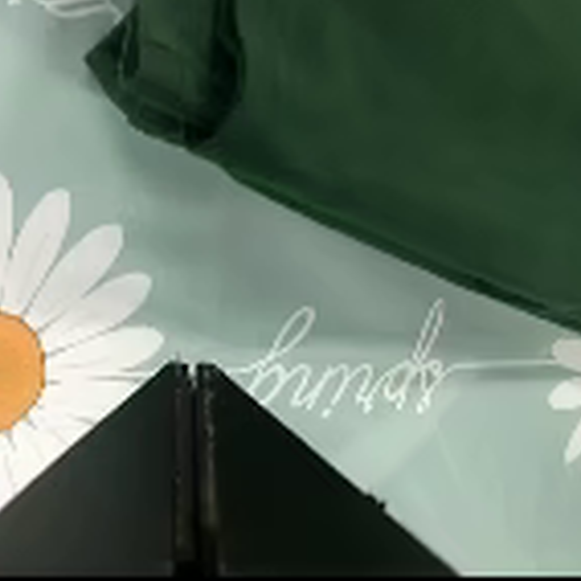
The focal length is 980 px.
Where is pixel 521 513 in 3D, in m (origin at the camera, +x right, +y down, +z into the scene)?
(0.101, 0.098, 0.446)

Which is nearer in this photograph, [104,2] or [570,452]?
[104,2]

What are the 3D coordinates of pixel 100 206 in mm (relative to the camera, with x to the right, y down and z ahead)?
(-61, -27, 310)

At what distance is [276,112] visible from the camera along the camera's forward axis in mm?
341

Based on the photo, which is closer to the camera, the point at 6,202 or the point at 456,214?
the point at 6,202

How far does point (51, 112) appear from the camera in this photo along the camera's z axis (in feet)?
0.970

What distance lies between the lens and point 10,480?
0.998 ft

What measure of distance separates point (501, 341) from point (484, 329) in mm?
12

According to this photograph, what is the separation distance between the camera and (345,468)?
0.384 m

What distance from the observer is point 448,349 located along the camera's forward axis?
408 millimetres

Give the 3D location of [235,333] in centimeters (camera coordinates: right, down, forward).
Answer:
(-1.9, 1.5, 34.6)

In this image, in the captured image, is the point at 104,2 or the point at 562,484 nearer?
the point at 104,2

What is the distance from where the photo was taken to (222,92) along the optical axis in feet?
1.081

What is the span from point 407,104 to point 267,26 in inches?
2.64

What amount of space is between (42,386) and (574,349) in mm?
252

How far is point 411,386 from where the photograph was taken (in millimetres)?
398

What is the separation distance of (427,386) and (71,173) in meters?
0.176

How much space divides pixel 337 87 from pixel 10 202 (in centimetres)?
12.9

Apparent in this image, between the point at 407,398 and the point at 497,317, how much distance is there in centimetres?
5.7

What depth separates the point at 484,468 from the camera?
0.429 m

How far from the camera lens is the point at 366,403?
38.6 cm
